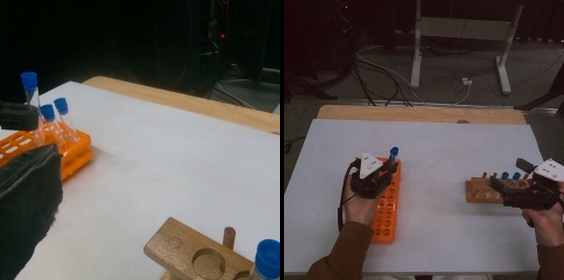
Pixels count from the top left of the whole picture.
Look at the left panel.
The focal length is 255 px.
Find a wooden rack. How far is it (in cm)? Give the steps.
Location: (186, 247)
Endpoints: (144, 248), (232, 248)
Size in the image = 232 - 144 = 88 px
Real size: about 6.4 cm
Depth = focal length * real size / size in the image = 255 * 6.4 / 88 = 18.5 cm
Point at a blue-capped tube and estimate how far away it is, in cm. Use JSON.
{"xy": [268, 260], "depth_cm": 13.3}
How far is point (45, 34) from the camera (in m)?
1.31
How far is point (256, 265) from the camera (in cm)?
14.2
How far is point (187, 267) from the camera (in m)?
0.17
